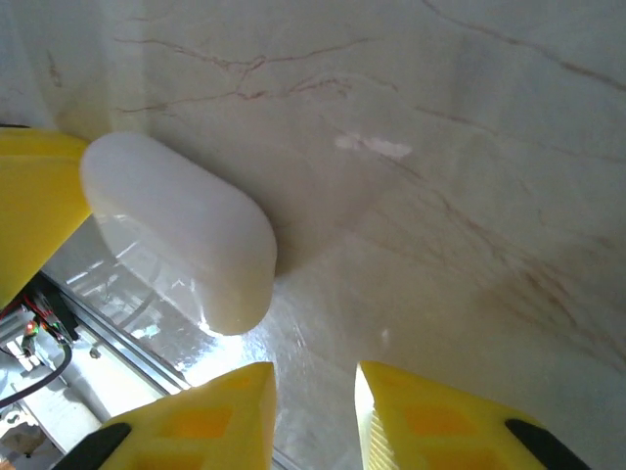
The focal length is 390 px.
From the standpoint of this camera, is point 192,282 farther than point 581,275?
Yes

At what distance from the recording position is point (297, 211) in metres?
0.084

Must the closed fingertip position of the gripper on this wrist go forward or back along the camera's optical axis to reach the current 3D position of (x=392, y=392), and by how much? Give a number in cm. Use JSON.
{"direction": "back", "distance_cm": 2.0}

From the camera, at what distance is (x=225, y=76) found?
0.076m

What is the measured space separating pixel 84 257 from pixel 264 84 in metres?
0.193

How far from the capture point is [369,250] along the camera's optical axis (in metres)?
0.077

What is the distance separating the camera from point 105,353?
1.099 feet

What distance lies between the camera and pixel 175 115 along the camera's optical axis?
3.66 inches

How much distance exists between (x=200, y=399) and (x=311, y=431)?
8.6 centimetres

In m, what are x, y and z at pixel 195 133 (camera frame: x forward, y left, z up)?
(0.092, 0.027, 0.025)

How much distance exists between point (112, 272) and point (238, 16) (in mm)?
168

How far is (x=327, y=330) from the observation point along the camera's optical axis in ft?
0.333

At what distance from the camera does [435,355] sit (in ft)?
0.266

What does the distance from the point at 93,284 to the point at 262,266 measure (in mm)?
196

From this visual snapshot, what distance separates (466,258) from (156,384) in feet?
0.897

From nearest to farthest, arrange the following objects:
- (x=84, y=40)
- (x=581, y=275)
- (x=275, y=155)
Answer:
(x=581, y=275), (x=275, y=155), (x=84, y=40)

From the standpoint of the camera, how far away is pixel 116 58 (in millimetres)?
96

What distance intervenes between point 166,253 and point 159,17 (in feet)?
0.165

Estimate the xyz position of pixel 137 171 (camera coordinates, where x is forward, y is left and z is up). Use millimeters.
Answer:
(89, 40, 15)

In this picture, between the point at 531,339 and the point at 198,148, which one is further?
the point at 198,148

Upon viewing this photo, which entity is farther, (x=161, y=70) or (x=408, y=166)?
(x=161, y=70)

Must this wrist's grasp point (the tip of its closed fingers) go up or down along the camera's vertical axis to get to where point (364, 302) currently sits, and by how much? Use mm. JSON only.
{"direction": "up", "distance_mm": 20}

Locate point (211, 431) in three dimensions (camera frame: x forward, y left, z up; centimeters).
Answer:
(6.7, 1.7, -3.4)

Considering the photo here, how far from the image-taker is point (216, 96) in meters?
0.081

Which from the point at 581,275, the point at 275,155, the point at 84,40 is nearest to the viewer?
the point at 581,275

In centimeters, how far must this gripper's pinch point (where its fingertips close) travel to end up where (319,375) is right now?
2.5

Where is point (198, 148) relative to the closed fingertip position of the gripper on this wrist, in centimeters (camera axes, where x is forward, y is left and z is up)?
(0.2, 2.9, 5.7)
